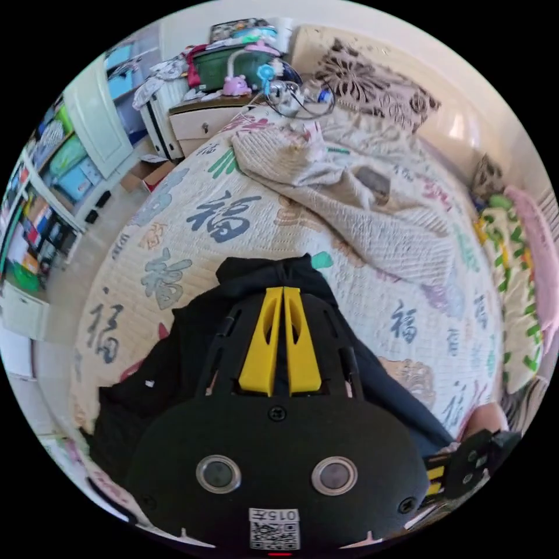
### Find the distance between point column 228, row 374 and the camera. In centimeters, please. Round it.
Roughly 6 cm from the viewpoint.

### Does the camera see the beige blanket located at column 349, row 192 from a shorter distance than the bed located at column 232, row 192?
yes

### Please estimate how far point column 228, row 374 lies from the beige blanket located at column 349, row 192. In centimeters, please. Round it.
About 27 cm.

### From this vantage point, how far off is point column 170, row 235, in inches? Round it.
Estimated at 9 in.

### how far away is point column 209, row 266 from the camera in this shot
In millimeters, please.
Around 210 mm.

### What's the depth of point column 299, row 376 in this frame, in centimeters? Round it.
About 6 cm.

